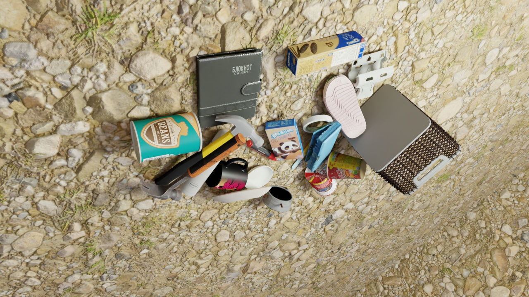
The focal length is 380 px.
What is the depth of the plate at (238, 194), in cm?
117.6
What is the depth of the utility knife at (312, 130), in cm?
126.2
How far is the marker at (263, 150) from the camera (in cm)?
115.9
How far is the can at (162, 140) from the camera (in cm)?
89.9
